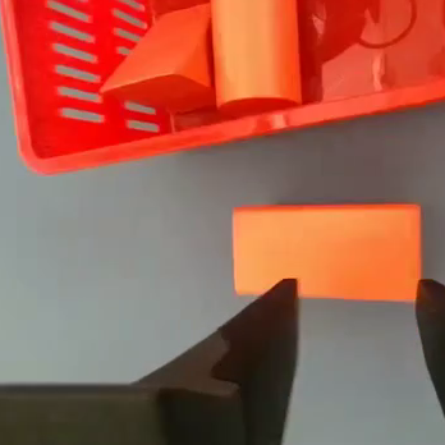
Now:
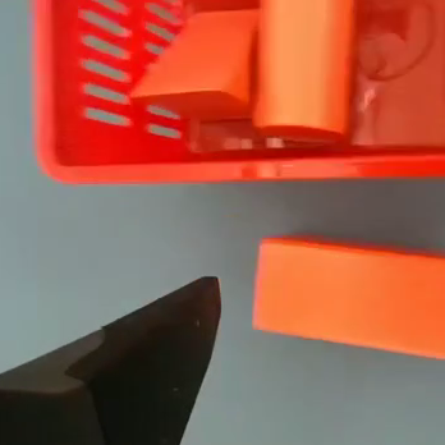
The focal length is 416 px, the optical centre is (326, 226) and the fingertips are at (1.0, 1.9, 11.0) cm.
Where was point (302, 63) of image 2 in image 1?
[248, 41]
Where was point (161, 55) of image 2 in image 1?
[128, 55]
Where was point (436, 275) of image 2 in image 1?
[395, 224]
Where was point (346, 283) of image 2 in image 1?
[311, 242]
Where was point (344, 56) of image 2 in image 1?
[292, 32]
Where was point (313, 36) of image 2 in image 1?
[255, 15]
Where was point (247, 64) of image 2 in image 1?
[205, 52]
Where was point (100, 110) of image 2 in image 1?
[75, 110]
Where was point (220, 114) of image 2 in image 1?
[191, 103]
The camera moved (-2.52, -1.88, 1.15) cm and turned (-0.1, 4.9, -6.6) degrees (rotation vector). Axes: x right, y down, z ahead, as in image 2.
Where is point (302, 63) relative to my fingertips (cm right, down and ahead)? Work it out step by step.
Same point in image 1: (248, 41)
Lens distortion: small
Corrected for the turn = (248, 41) rotated by (0.1, -4.9, 6.6) degrees = (233, 27)
Shift in x = 233 − 302 = -69 px
Pixels from centre = 233 − 326 = -93 px
Depth = (focal length × move right − pixels from centre × move ahead) / shift = (416 × (-2.52) − (-93) × 1.15) / (-69) = (-1048.32 − (-106.95)) / (-69) = -941.37 / (-69) = 13.6 cm
Right of the camera = (x − centre x) × depth / focal length = (302 − 326) × 13.6 / 416 = -0.8 cm
Down from the camera = (y − centre y) × depth / focal length = (63 − 226) × 13.6 / 416 = -5.3 cm
Offset = (right, down, depth) − fingertips = (-0.8, -5.3, 13.6) − (1.0, 1.9, 11.0) = (-1.8, -7.2, 2.6) cm
Would closing now pinch that exact spot? no
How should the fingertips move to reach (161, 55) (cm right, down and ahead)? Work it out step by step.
Same point in image 1: (128, 55)
Lens distortion: small
Corrected for the turn = (128, 55) rotated by (0.1, -4.9, 6.6) degrees = (105, 22)
Shift in x = 105 − 161 = -56 px
Pixels from centre = 105 − 326 = -221 px
Depth = (focal length × move right − pixels from centre × move ahead) / shift = (416 × (-2.52) − (-221) × 1.15) / (-56) = (-1048.32 − (-254.15)) / (-56) = -794.17 / (-56) = 14.2 cm
Right of the camera = (x − centre x) × depth / focal length = (161 − 326) × 14.2 / 416 = -5.6 cm
Down from the camera = (y − centre y) × depth / focal length = (55 − 226) × 14.2 / 416 = -5.8 cm
Offset = (right, down, depth) − fingertips = (-5.6, -5.8, 14.2) − (1.0, 1.9, 11.0) = (-6.6, -7.7, 3.2) cm
Would closing now pinch that exact spot? no
